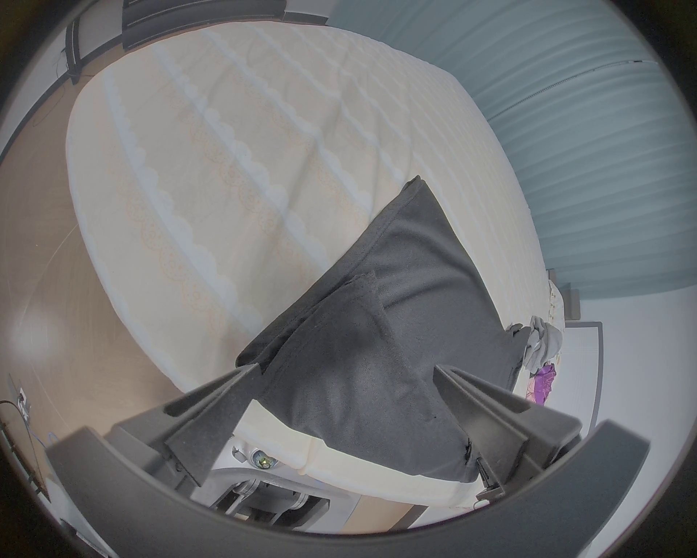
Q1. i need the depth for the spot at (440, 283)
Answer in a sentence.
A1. I'd estimate 9.3 inches.

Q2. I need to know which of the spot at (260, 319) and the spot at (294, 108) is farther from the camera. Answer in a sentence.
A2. I think the spot at (294, 108).

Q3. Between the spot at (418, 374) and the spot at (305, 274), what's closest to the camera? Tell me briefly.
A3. Should be the spot at (305, 274).

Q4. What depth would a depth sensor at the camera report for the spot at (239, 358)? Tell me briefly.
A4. 4.8 inches from the camera.

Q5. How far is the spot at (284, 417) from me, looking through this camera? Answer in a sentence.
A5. It's 5.2 inches away.

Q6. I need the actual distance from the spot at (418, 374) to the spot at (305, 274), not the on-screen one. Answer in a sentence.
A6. That's roughly 6.8 inches.

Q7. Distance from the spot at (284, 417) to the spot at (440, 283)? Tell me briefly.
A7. About 9.1 inches apart.

